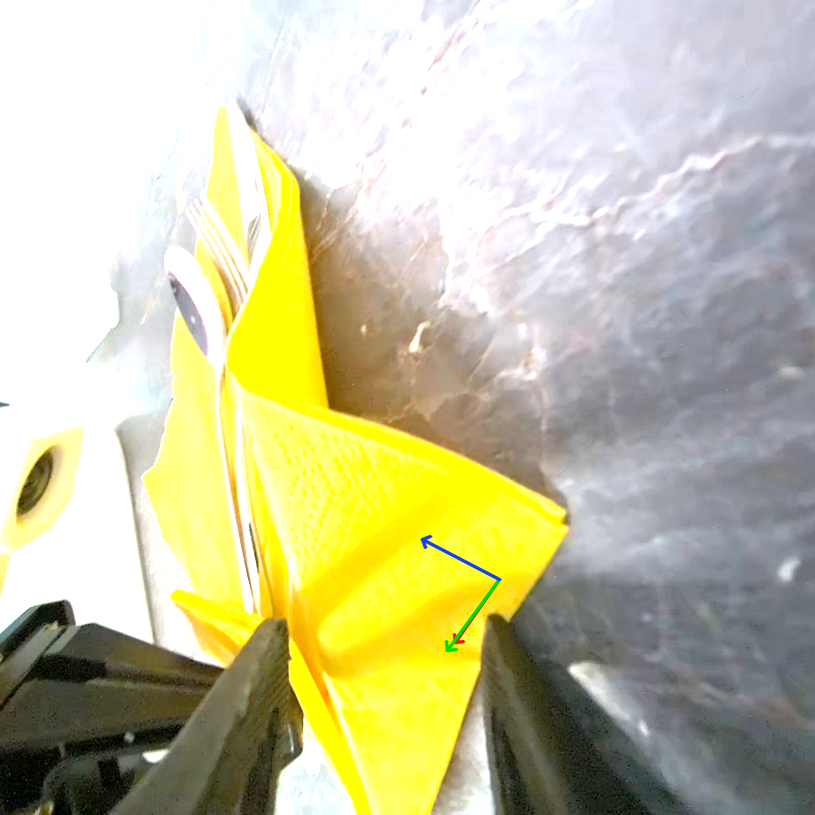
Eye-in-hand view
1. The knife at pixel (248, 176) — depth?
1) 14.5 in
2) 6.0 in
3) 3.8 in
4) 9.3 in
2) 6.0 in
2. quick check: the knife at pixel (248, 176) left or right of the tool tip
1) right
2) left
2) left
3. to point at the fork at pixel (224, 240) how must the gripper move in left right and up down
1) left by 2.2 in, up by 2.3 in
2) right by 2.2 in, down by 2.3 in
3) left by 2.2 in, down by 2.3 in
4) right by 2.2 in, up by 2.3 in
1) left by 2.2 in, up by 2.3 in
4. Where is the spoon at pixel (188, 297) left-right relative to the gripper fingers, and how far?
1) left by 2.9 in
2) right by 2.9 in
1) left by 2.9 in
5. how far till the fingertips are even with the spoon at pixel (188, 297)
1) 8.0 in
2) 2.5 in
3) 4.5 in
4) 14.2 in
3) 4.5 in
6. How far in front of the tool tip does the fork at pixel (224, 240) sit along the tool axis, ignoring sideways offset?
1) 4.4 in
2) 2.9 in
1) 4.4 in
